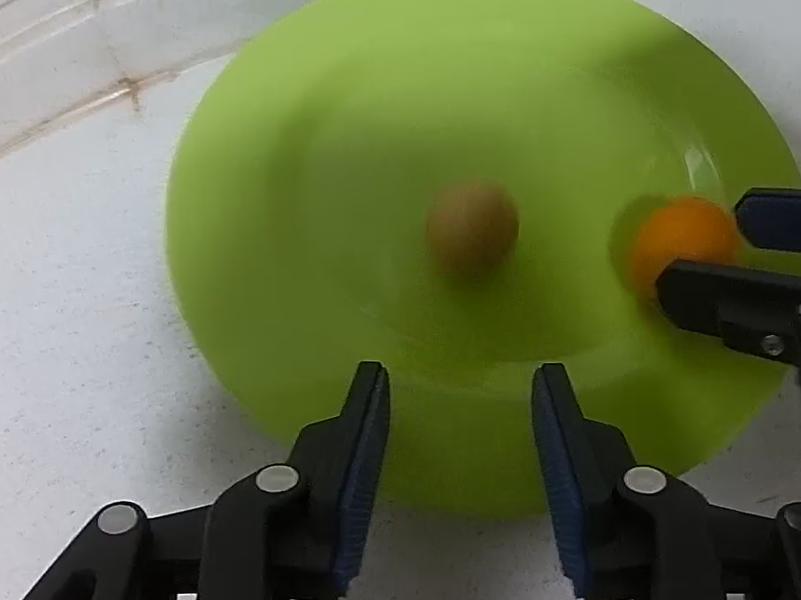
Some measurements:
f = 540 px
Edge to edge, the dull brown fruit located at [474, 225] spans 2.6 cm.
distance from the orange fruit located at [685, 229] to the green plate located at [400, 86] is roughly 11.8 cm
